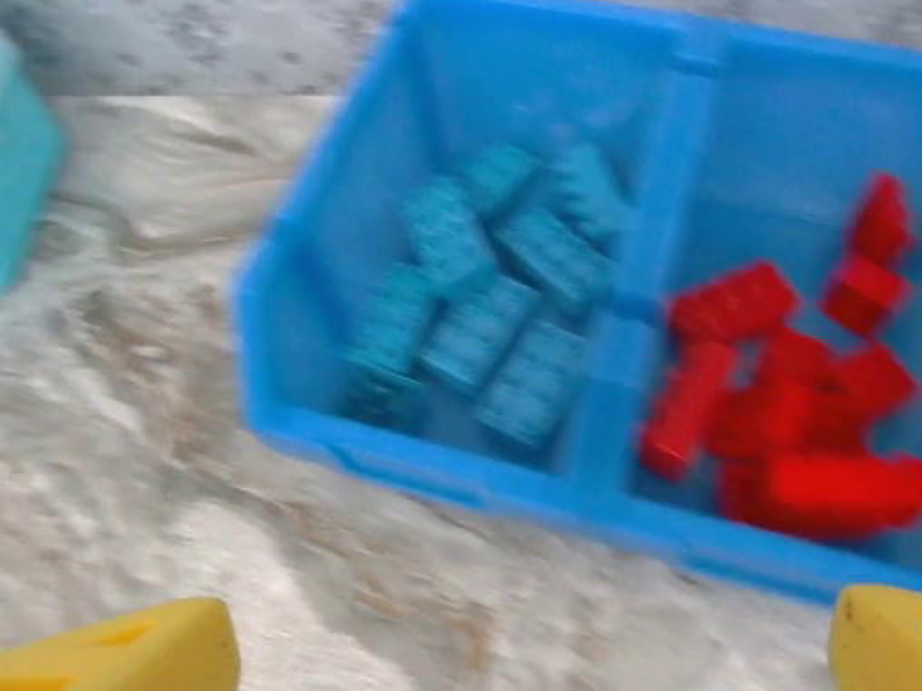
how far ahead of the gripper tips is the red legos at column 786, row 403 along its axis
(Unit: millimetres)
Looks like 207 millimetres.
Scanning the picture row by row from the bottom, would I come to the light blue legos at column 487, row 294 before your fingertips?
No.
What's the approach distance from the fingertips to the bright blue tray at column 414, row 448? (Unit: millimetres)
185 millimetres or so.
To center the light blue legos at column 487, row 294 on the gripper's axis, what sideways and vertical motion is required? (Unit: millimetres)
Move 20 millimetres left and 57 millimetres down.
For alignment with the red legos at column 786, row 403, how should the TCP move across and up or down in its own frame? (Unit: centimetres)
The gripper should go 11.6 centimetres right and 8.1 centimetres down.
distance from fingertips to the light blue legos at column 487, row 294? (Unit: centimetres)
Around 29.0 centimetres, I'd say.
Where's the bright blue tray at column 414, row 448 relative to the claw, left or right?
Left, that's it.
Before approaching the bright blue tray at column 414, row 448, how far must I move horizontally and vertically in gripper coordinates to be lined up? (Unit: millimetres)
Shift 47 millimetres left and 90 millimetres down.
